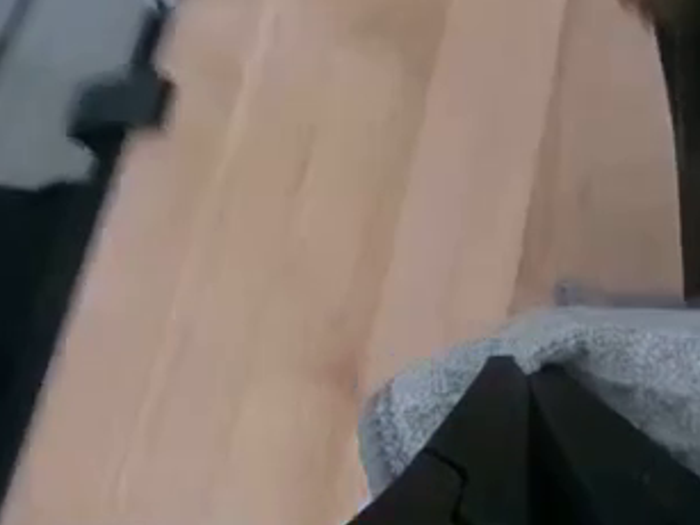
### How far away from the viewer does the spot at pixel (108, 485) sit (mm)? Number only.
284

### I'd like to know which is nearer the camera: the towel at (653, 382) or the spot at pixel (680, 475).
spot at pixel (680, 475)

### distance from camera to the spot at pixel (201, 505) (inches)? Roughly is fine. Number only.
10

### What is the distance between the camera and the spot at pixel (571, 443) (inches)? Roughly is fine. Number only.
3

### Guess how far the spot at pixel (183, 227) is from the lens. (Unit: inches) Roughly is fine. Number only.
12

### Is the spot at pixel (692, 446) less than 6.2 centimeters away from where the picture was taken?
nope

